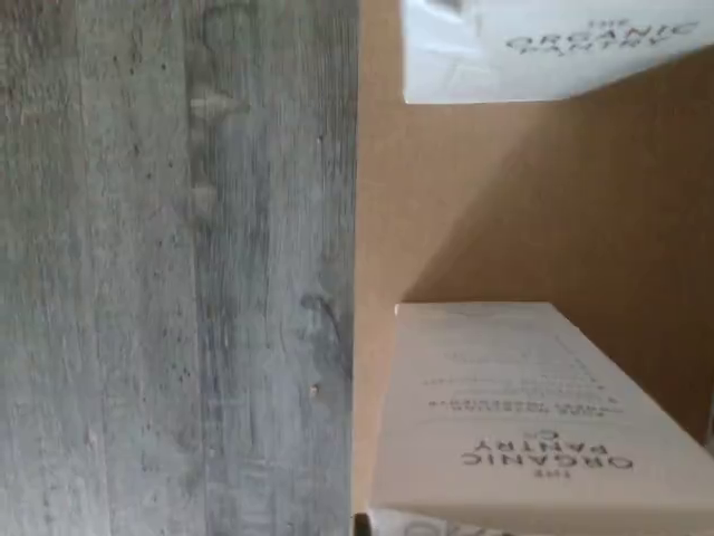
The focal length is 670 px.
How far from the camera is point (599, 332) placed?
0.929 feet

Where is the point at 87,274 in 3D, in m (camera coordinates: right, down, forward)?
(-0.150, -0.003, 0.363)

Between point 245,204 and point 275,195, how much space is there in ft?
0.05

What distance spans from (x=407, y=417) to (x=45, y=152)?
28.6cm

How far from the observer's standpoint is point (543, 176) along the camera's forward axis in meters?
0.27

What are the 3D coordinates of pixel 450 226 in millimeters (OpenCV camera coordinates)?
(35, -23, 280)

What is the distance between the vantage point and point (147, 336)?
14.50 inches

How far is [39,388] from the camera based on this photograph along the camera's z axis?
376 mm

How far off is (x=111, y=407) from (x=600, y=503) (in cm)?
32.4

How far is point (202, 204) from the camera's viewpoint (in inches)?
13.98

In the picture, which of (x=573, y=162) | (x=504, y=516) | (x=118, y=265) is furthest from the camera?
(x=118, y=265)

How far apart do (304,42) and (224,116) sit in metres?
0.06

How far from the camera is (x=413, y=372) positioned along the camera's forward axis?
0.18 m

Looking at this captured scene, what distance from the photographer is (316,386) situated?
1.218 feet

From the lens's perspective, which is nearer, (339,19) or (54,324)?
(339,19)

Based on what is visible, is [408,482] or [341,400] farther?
[341,400]

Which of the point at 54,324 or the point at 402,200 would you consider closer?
the point at 402,200

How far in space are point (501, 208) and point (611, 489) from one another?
0.18 meters

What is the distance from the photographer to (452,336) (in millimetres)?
223

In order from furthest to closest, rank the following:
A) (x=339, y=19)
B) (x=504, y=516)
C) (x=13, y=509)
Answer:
(x=13, y=509), (x=339, y=19), (x=504, y=516)

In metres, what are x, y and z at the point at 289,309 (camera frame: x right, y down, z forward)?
(-0.042, 0.016, 0.364)

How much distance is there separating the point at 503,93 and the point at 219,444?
0.25 m

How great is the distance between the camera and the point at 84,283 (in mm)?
364
